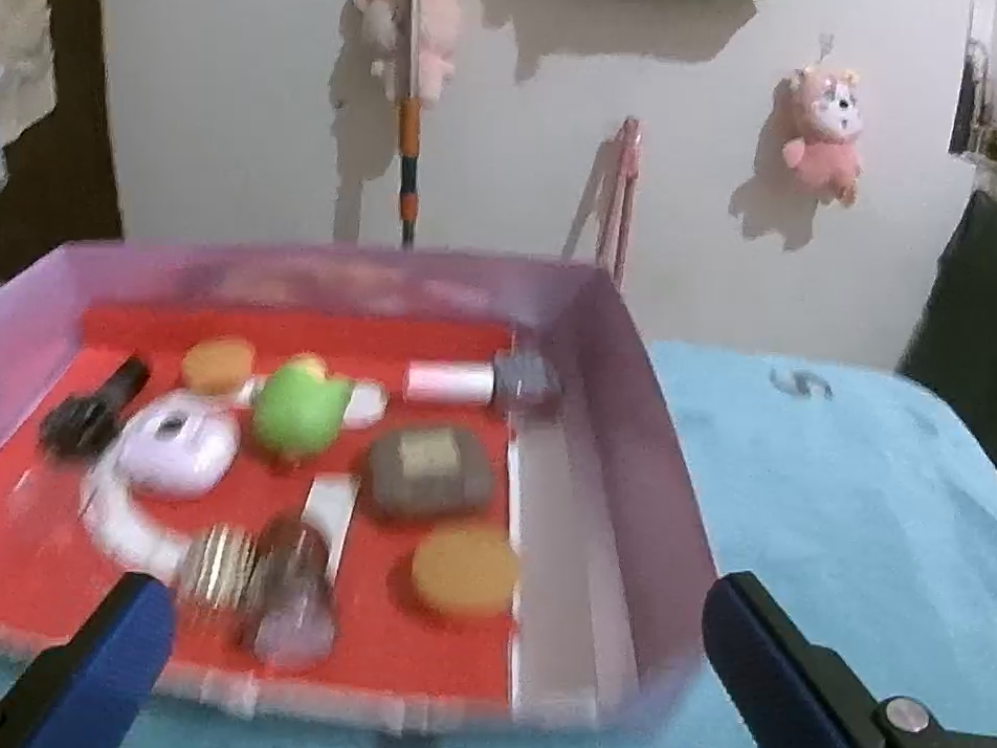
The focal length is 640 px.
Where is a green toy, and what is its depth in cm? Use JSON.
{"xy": [297, 407], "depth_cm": 27.1}
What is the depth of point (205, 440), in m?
0.257
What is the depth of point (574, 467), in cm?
28.6
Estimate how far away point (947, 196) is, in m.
0.960
